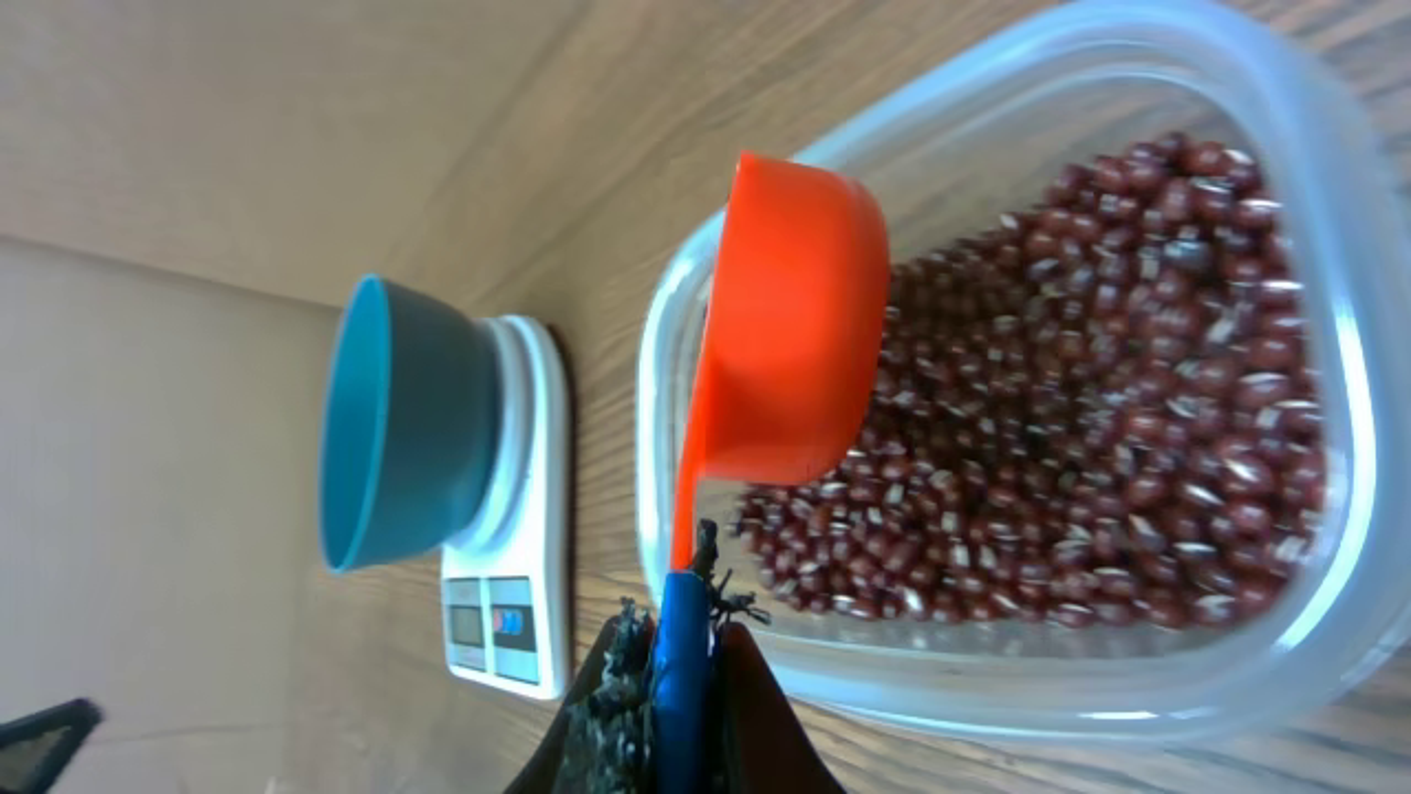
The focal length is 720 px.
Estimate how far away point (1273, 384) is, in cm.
11.5
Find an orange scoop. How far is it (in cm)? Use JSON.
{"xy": [796, 316], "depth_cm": 11.3}
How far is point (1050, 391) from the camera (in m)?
0.156
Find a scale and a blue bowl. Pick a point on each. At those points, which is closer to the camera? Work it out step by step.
Scale: pixel (508, 554), depth ~ 39.6 cm
Blue bowl: pixel (413, 387), depth ~ 34.4 cm
Compare the depths: 34.4 < 39.6
Closer: blue bowl
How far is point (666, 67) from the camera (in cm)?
37.3
